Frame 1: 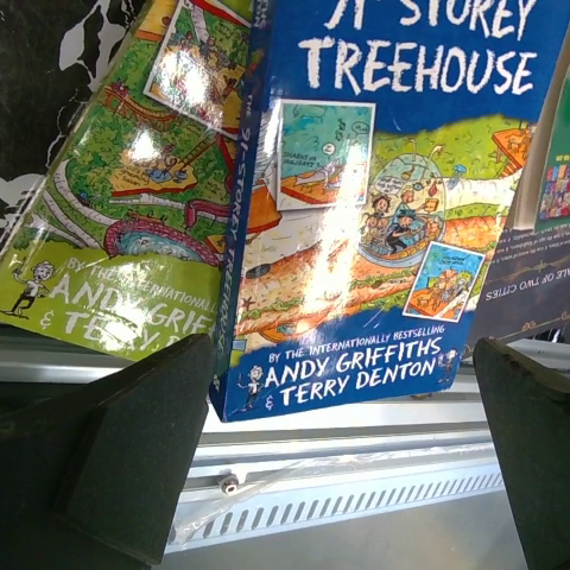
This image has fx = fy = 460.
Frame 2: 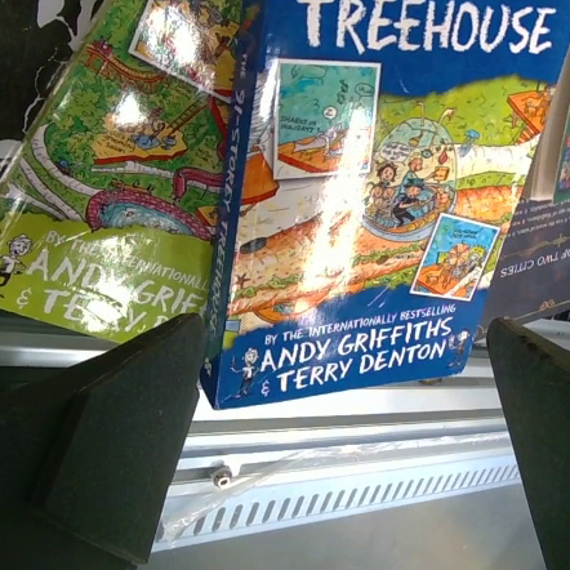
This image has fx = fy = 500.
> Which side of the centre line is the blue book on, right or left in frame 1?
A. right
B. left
A. right
